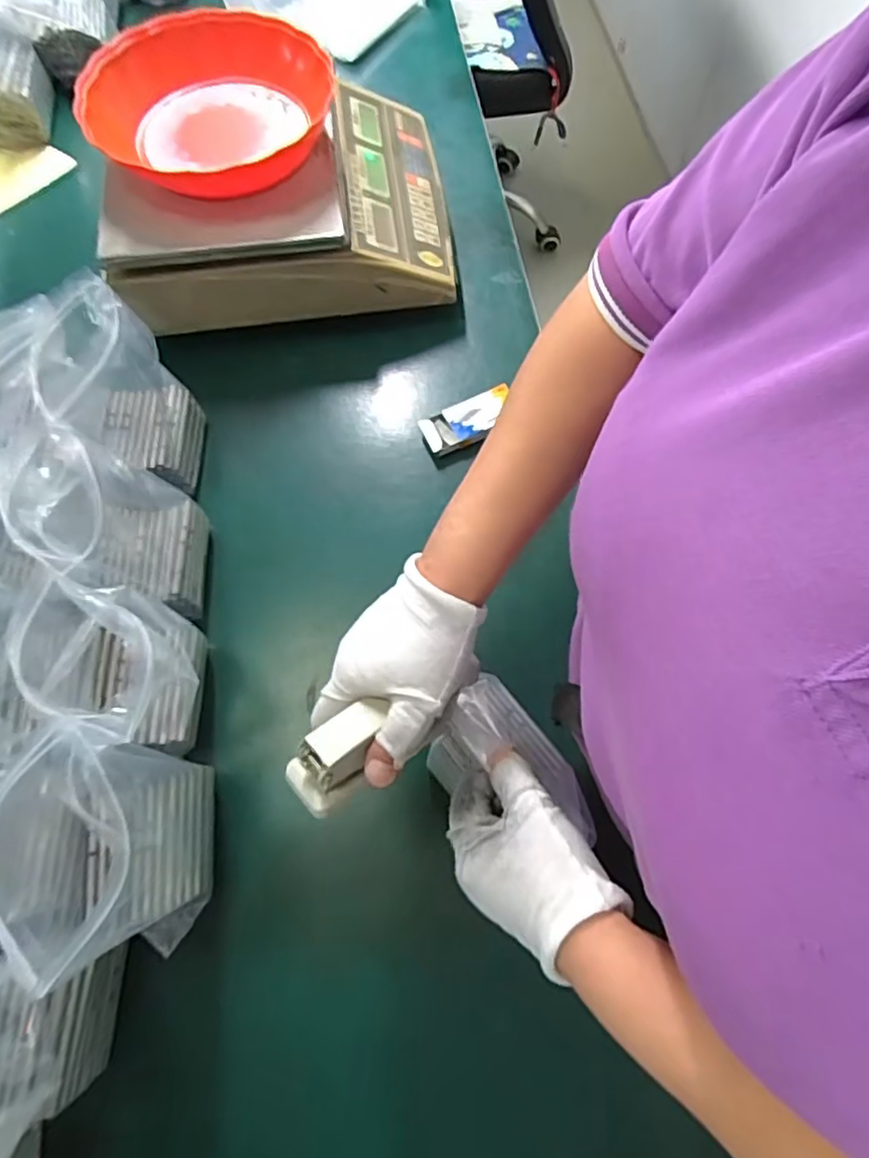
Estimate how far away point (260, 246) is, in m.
0.592
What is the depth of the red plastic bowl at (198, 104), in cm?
56.7
